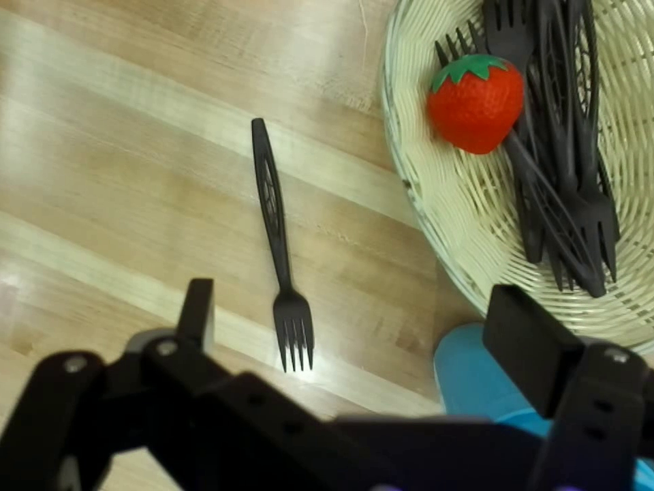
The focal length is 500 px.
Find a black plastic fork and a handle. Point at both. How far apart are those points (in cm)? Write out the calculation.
Black plastic fork: at (292, 316), depth ≈ 34.1 cm
Handle: at (265, 166), depth ≈ 31.9 cm
Difference in the image plane ≈ 10.1 cm
Depth difference = 34.1 - 31.9 = 2.2 cm
Total distance = √(difference in the image plane² + depth difference²) = √(10.1² + 2.2²) = 10.3 cm
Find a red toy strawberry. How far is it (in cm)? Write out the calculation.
Position in the image: (477, 91)
Opposite edges: (437, 74), (513, 124)
Span in pixels = √((513 - 437)² + (124 - 74)²) = 91 px
Actual span ≈ 4.6 cm
Distance = focal length · actual span / span in pixels = 500 · 4.6 / 91 = 25.3 cm
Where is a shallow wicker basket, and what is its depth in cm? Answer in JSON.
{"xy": [459, 183], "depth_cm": 30.4}
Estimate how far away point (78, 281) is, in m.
0.368
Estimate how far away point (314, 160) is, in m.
0.317
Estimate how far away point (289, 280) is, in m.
0.333
